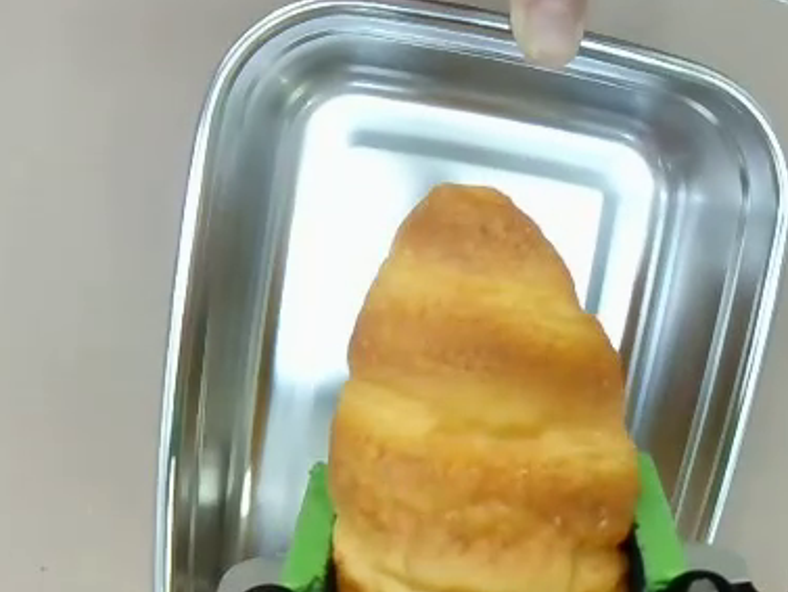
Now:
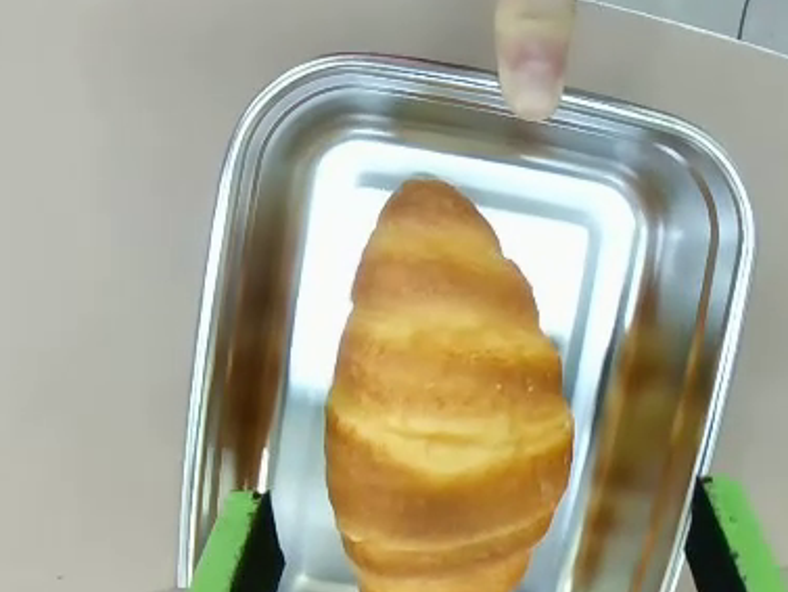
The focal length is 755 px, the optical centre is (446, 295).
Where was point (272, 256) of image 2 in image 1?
[257, 222]
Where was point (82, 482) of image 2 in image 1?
[57, 469]
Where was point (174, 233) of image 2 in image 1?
[151, 198]
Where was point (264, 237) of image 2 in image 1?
[246, 202]
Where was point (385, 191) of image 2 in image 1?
[381, 150]
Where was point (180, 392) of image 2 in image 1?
[160, 371]
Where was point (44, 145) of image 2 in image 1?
[12, 106]
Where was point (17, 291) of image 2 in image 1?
out of view
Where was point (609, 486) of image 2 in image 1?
hidden
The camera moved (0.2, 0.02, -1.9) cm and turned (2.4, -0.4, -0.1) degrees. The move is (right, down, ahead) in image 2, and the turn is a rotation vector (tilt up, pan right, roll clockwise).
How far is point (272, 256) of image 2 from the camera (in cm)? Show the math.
Same point in image 1: (257, 222)
Lens distortion: small
Corrected for the turn = (257, 222) rotated by (-2.4, 0.4, 0.1) degrees = (263, 254)
Shift in x = 263 - 272 = -9 px, too small to triangulate
Depth ≈ 20.4 cm
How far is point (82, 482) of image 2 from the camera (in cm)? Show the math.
Same point in image 1: (57, 469)
Lens distortion: too large to triangulate
Depth ≈ 22.5 cm
